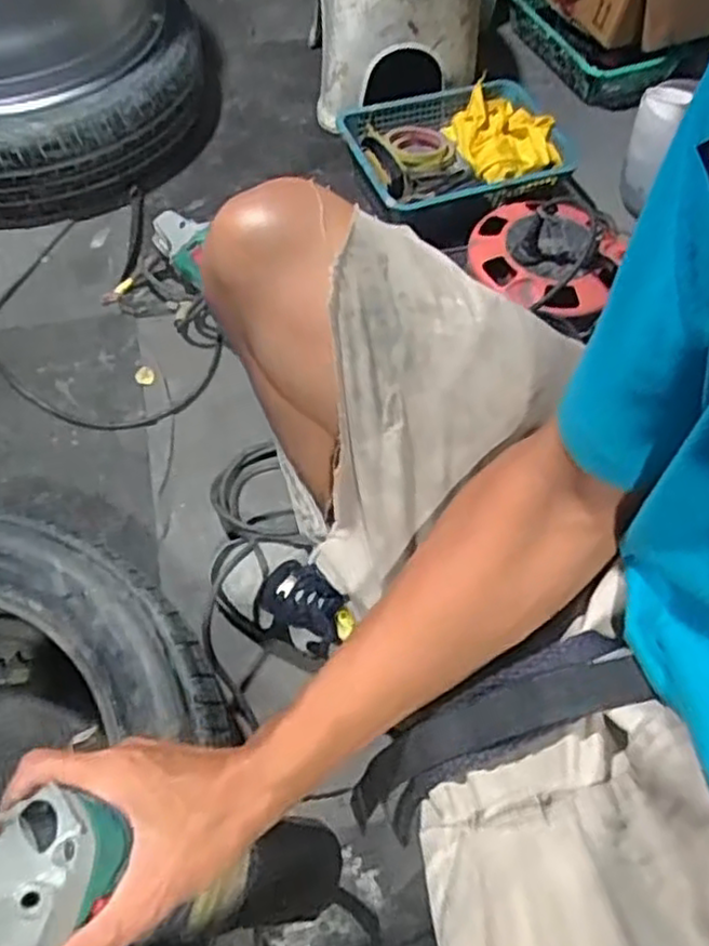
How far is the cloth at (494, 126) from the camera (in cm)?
111.1
